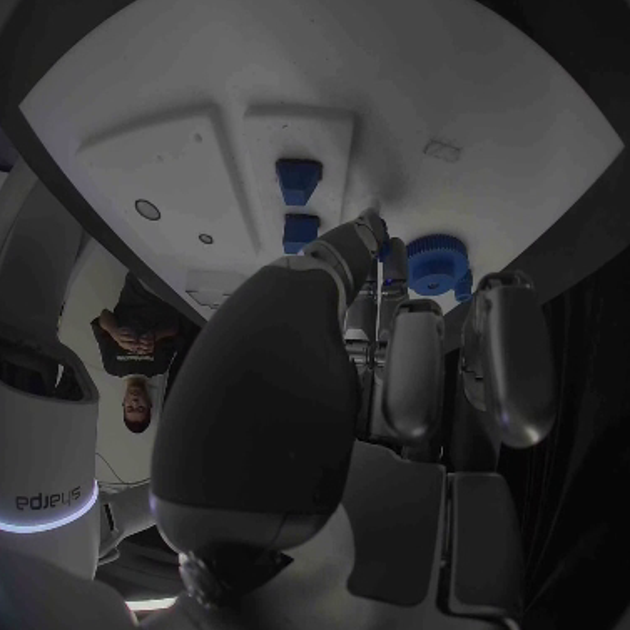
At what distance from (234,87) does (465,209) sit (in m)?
0.146

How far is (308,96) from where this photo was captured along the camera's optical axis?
82 mm

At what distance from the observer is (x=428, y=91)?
0.231 feet

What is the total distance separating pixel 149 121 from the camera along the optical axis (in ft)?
0.283

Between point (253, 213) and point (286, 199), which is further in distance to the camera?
point (253, 213)

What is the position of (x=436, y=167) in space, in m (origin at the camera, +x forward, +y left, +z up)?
(0.102, -0.067, 0.065)

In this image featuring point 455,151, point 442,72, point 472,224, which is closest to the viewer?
point 442,72

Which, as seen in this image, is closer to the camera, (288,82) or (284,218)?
(288,82)

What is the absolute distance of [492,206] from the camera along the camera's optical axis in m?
0.112

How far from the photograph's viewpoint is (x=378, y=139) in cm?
9.6

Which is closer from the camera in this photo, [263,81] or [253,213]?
[263,81]

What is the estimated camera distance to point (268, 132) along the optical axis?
9.0 centimetres

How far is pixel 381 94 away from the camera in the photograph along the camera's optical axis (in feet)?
0.252

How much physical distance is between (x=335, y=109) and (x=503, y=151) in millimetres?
92

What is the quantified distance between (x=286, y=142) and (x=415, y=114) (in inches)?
2.44

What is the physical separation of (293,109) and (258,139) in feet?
0.067

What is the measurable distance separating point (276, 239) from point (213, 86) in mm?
96

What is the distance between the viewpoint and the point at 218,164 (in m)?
0.107

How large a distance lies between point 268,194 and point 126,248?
20.8 centimetres

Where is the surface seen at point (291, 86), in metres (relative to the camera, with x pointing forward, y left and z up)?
(0.079, 0.011, 0.080)

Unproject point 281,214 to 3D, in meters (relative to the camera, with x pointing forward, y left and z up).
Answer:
(0.140, 0.022, 0.052)

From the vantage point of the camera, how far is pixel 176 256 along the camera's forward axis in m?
0.196

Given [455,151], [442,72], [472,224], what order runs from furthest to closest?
[472,224]
[455,151]
[442,72]
